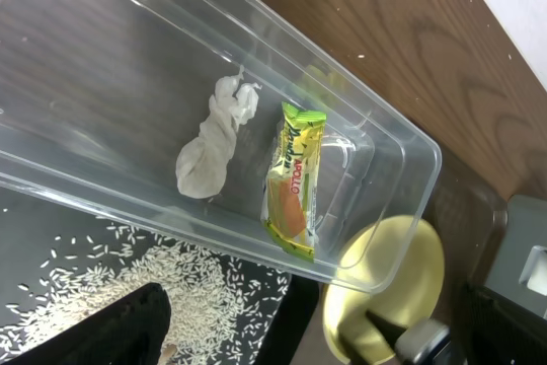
Are you pointing at the white tissue at (207, 152) closely enough that the miss is under 4.2cm?
(a) No
(b) Yes
=> a
Tell me how much farther the gripper must advance to line up with the white tissue at (207, 152).
(a) 27.9cm
(b) 16.1cm
=> b
